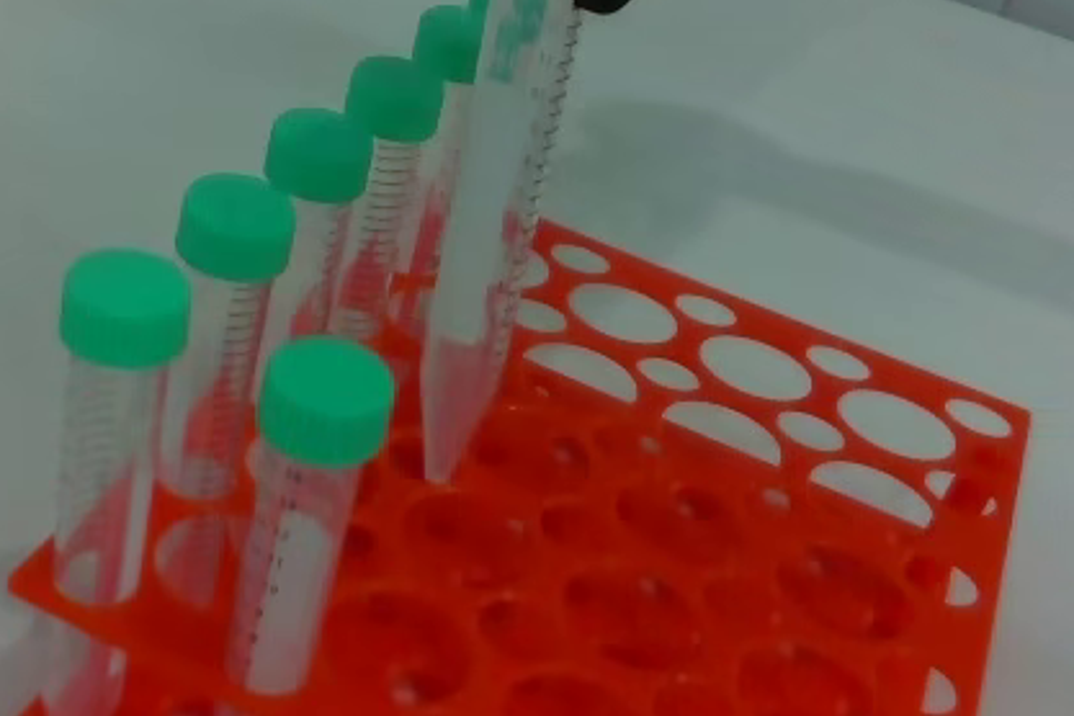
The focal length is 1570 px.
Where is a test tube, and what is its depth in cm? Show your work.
Location: (495, 176)
Edges: (460, 159), (543, 175)
Apparent size = √((543 − 460)² + (175 − 159)²) = 85 px
True size ≈ 1.7 cm
Distance from the camera = focal length × true size / apparent size = 1570 × 1.7 / 85 = 31.4 cm
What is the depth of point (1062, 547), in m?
0.452
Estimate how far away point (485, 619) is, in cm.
30.2
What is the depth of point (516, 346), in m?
0.384
